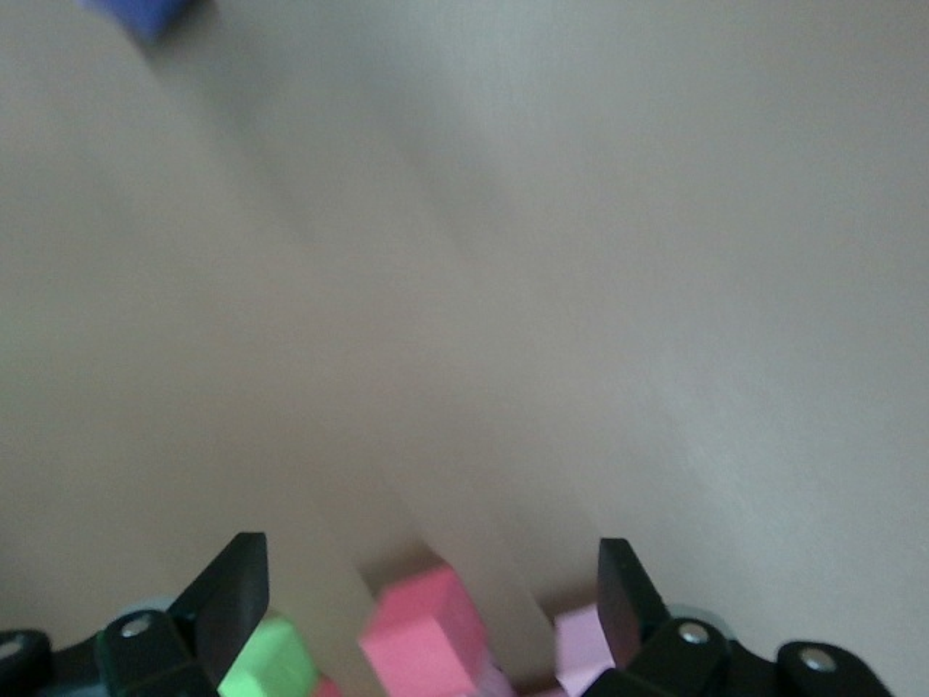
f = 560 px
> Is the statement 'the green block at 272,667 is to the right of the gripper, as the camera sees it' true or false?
false
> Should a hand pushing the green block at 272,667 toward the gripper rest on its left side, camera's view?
yes
